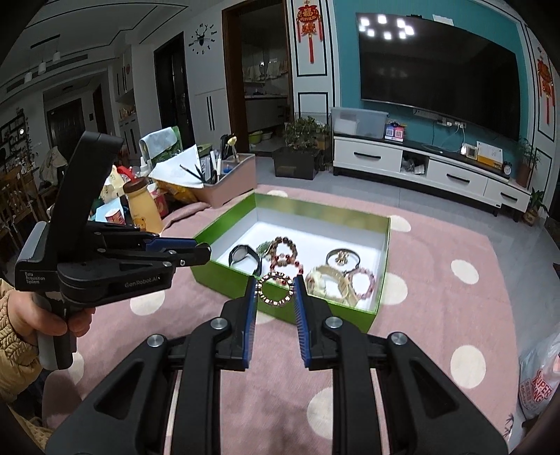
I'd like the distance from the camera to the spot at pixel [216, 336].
0.07 m, roughly.

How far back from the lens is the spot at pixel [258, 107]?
Its depth is about 3.03 m.

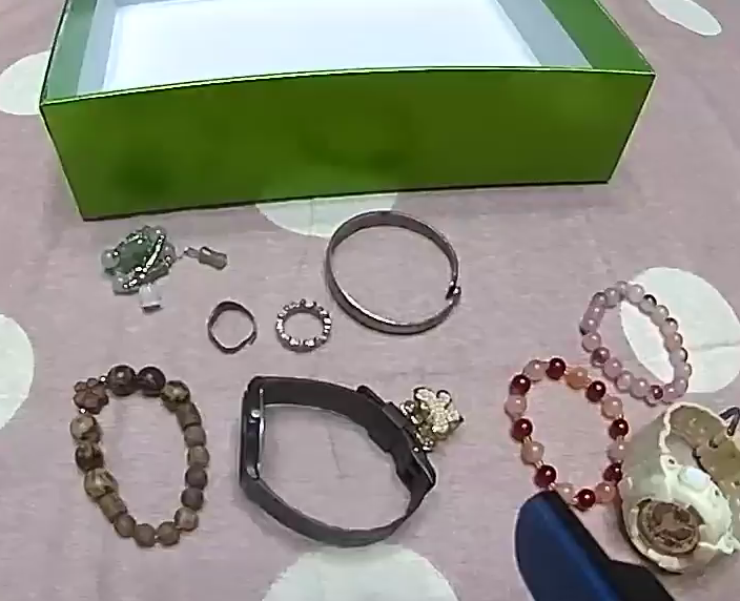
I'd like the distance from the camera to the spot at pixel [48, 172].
0.30 m, roughly.

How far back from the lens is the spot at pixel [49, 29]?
Its depth is about 0.38 m.

